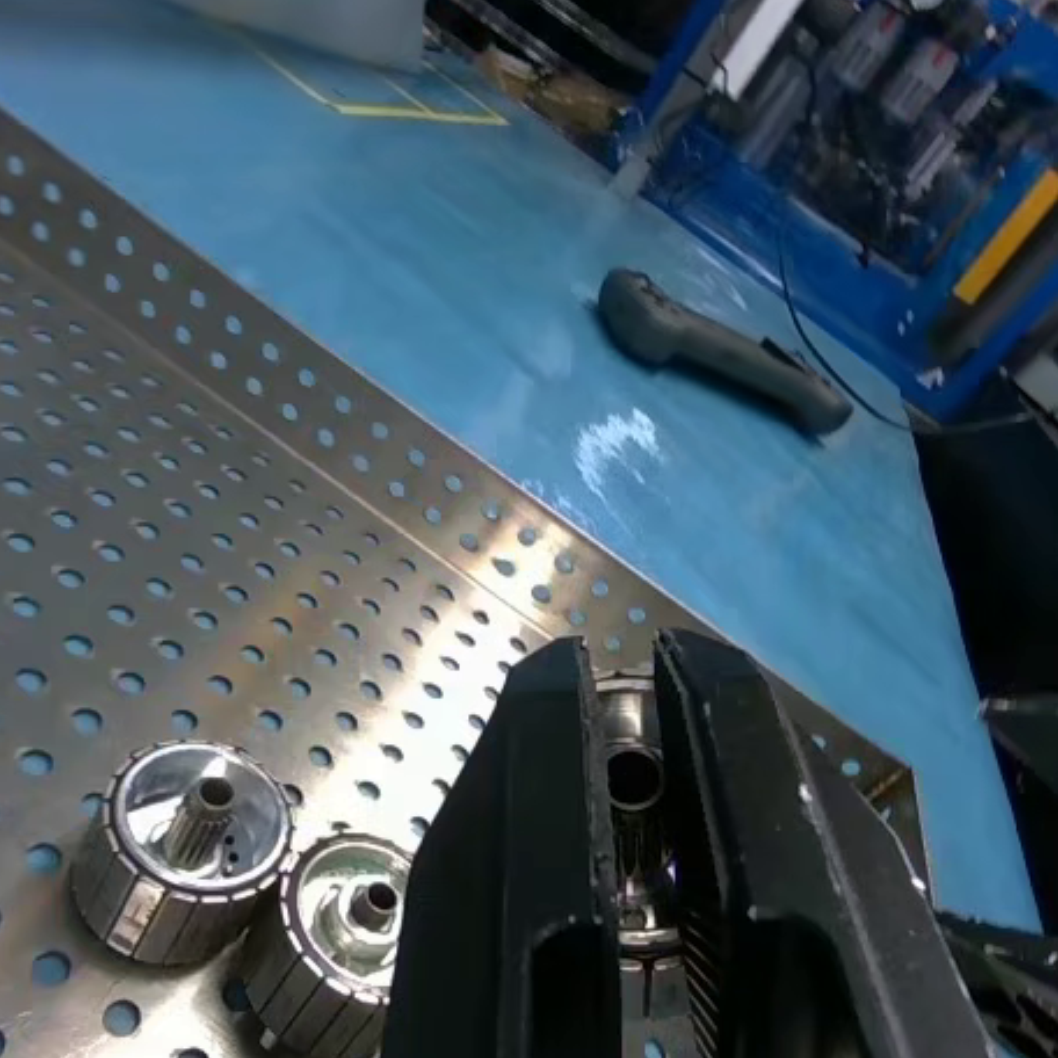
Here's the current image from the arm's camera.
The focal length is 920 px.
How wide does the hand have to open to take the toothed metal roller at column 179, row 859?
roughly 1.3 inches
